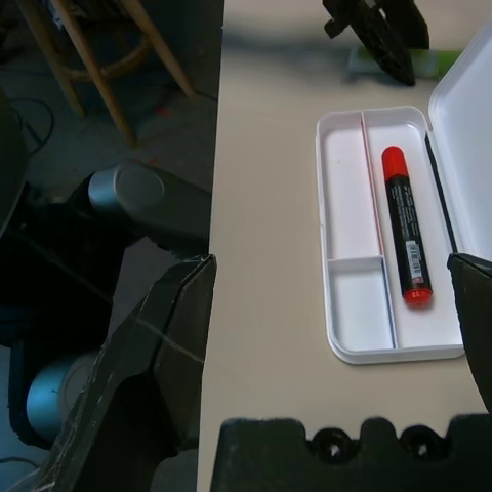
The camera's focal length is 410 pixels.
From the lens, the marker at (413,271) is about 9.7 in away.
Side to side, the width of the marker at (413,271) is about 0.6 in.
